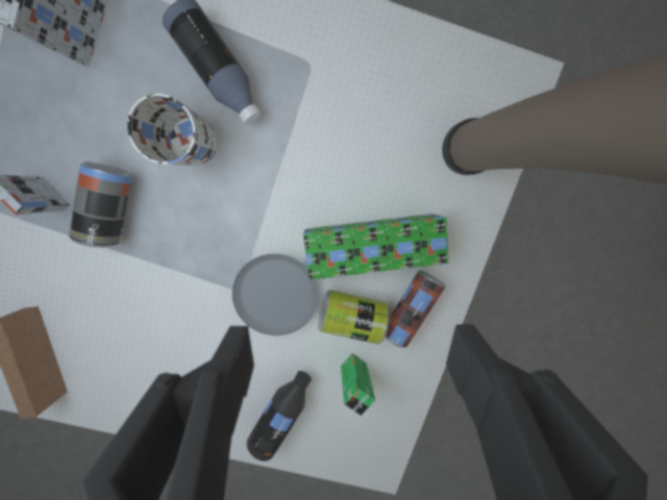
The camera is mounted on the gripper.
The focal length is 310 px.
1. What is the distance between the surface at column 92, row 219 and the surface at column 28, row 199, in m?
~0.092 m.
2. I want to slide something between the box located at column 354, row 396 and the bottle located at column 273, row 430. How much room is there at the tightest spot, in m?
~0.055 m.
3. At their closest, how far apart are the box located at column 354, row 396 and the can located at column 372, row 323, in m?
~0.048 m.
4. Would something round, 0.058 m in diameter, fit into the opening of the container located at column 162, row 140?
Yes.
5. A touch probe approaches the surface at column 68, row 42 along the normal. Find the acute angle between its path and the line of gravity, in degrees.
~90°.
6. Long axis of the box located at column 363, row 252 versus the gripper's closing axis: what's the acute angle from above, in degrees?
~7°.
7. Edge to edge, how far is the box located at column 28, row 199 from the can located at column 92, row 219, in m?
~0.036 m.
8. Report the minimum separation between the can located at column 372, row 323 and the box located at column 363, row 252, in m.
~0.031 m.
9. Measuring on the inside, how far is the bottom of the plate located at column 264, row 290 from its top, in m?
~0.010 m.
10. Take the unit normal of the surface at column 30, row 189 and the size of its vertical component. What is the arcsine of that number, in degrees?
~0°.
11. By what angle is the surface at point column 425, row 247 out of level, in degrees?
~0°.
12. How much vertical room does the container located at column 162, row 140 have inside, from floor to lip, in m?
~0.101 m.
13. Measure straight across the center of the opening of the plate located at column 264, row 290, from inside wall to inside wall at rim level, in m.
~0.150 m.
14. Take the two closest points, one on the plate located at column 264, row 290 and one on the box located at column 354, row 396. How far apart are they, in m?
~0.107 m.
